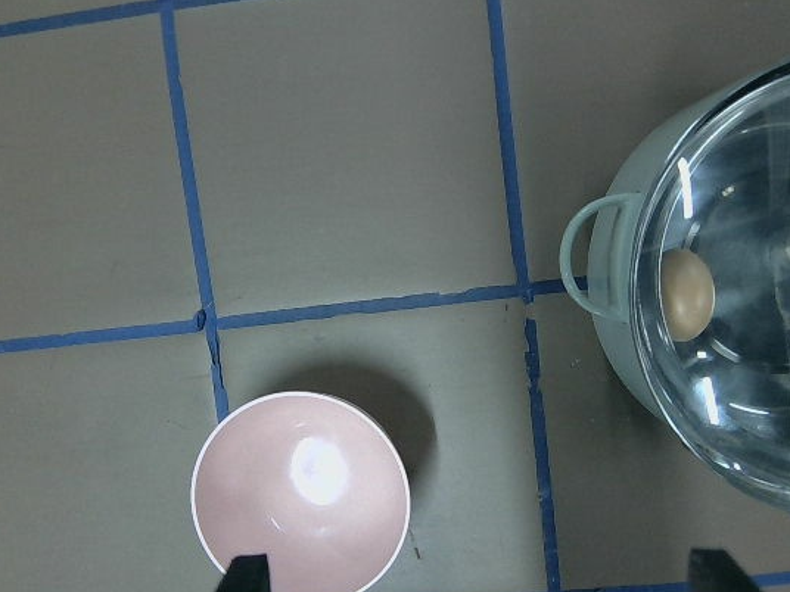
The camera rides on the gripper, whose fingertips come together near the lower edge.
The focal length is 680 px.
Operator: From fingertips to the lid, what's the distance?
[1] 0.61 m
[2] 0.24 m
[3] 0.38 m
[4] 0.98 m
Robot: 3
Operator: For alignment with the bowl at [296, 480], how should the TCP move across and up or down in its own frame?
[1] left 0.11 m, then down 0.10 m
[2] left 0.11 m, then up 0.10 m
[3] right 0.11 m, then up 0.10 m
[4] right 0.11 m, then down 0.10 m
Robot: 1
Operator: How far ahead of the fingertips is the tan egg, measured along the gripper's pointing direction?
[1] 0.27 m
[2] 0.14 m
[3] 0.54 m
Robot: 1
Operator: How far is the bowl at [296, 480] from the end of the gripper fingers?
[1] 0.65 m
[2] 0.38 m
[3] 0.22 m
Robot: 2
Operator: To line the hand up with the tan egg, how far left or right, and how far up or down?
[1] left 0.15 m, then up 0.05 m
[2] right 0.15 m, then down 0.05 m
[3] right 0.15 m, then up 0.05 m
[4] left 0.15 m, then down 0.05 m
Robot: 3
